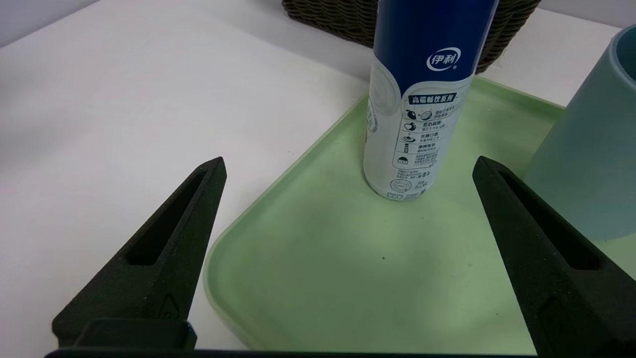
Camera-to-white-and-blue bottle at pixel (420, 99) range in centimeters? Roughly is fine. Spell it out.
fourteen centimetres
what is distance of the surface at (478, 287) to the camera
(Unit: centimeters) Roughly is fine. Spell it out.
nineteen centimetres
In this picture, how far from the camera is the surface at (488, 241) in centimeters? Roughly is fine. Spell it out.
twenty centimetres
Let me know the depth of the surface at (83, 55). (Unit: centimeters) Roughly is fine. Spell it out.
thirty-seven centimetres
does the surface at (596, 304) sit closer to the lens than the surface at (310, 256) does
yes
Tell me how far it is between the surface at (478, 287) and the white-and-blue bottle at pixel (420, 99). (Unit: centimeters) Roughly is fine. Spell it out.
twelve centimetres
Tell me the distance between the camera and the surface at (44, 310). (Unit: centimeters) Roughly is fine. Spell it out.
twenty centimetres
